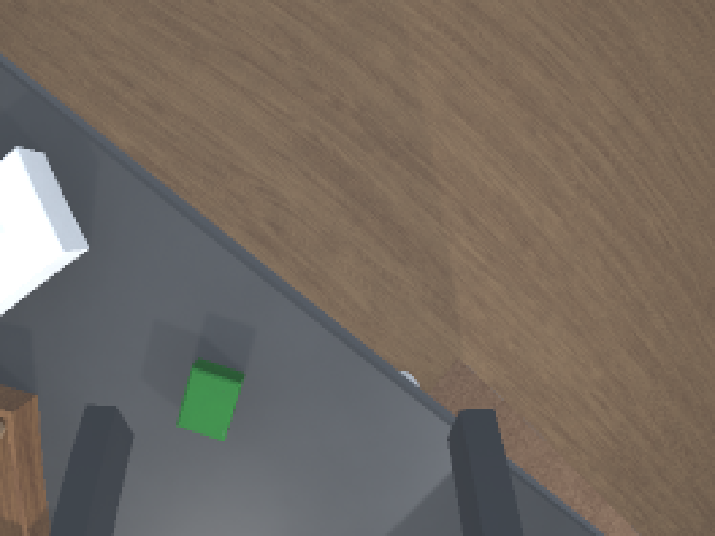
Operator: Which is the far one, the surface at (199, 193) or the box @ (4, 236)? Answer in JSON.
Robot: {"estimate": "surface at (199, 193)"}
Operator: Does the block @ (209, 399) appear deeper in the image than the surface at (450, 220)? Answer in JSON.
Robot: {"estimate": false}
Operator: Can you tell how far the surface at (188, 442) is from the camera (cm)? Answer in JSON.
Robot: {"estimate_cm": 20.3}
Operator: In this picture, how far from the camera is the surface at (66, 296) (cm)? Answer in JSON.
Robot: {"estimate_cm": 19.1}
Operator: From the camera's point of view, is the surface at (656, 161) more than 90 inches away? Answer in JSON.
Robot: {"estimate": false}
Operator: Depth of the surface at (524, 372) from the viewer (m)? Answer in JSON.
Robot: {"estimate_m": 1.157}
